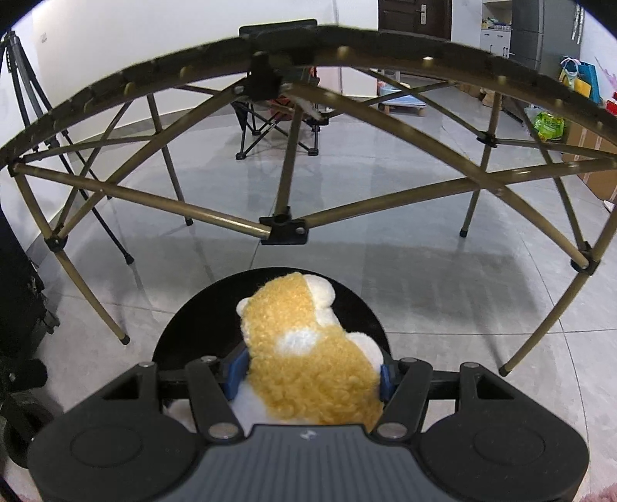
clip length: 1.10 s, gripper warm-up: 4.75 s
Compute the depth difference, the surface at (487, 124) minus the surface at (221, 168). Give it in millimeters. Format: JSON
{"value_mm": 578}

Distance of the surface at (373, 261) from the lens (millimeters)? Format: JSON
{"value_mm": 686}

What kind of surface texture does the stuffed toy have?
Fuzzy and curly

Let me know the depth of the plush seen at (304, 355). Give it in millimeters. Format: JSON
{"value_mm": 104}

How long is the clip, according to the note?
1.10 s

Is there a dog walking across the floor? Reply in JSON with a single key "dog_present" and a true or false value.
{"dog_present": false}

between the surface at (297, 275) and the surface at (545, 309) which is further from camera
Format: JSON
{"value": "surface at (545, 309)"}

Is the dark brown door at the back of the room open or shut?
The dark brown door is shut.

